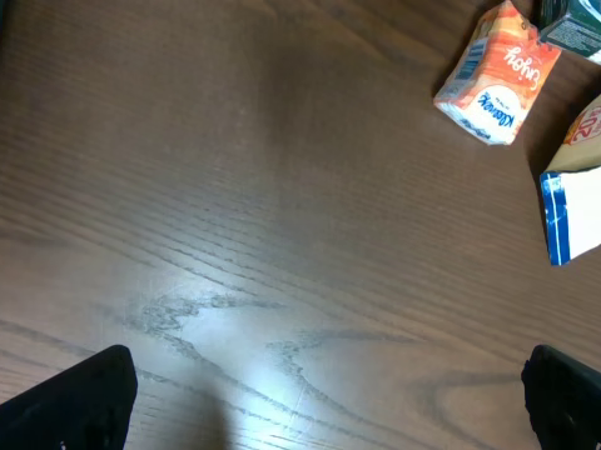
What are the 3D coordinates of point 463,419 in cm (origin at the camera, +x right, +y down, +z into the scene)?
(12.9, 15.4, 31.1)

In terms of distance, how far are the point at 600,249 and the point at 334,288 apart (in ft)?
0.680

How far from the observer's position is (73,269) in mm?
277

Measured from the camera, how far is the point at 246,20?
25.8 cm

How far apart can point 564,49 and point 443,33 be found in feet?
0.288

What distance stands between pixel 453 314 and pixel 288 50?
0.722 ft

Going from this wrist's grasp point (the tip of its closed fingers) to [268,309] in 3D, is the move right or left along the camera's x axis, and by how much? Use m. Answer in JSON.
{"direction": "left", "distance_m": 0.027}

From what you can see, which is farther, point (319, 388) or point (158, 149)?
point (319, 388)

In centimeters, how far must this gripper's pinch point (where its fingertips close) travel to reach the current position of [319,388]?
22.3

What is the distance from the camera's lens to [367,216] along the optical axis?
11.10 inches

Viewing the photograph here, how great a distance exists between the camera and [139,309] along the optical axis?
28.3cm

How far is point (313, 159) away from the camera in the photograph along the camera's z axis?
27.4 cm

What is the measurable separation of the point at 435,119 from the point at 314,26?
100 mm

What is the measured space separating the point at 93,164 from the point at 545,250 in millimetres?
322

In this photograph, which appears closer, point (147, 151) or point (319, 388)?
point (147, 151)

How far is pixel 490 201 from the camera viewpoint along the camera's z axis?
28.5cm

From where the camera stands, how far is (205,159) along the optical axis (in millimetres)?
270

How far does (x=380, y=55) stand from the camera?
10.45 inches

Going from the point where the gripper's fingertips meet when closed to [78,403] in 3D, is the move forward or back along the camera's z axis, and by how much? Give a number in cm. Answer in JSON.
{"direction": "back", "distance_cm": 1.8}

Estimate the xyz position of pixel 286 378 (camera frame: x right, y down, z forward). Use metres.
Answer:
(-0.010, 0.112, 0.297)

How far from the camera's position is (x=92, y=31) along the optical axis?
25.5 centimetres

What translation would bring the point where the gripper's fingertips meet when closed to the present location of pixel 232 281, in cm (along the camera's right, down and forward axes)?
(-5.2, 0.5, 18.9)

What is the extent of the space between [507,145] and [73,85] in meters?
0.290

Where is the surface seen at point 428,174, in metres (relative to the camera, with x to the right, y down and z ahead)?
(0.090, -0.035, 0.279)
